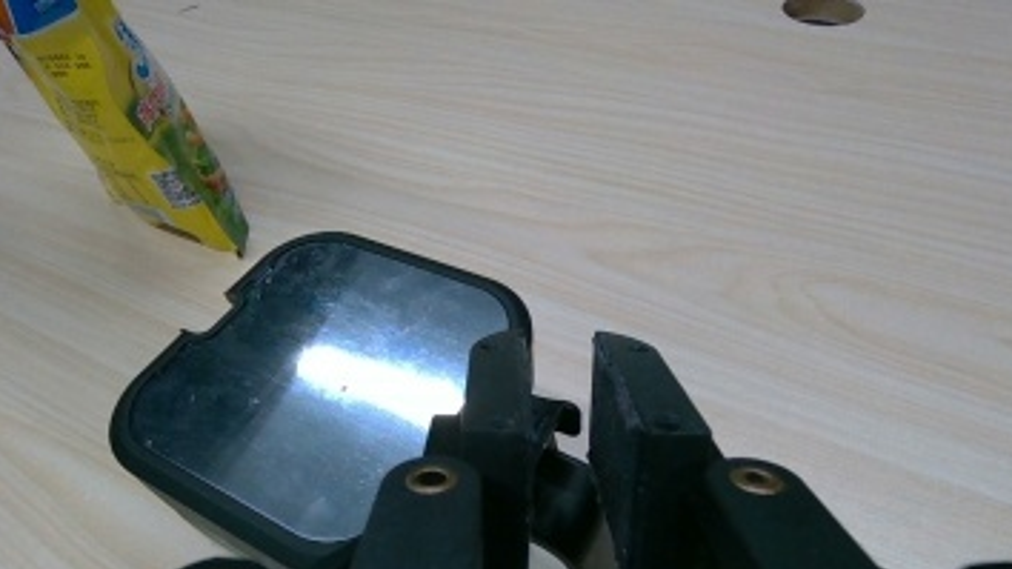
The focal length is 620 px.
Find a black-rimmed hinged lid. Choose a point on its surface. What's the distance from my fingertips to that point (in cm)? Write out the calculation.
Where the fingertips would meet: at (553, 390), depth: about 11.2 cm
Black-rimmed hinged lid: at (275, 410), depth: about 12.1 cm
Forward = object depth - fingertip depth = 12.1 - 11.2 = 0.9 cm
Right of the fingertips: about -5.3 cm
Down from the fingertips: about 0.5 cm
Straight-line distance = sqrt(forward^2 + right^2 + down^2) = sqrt(0.9^2 + (-5.3)^2 + 0.5^2) = 5.4 cm
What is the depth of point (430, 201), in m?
0.300
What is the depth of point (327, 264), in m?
0.146
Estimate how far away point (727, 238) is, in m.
0.269
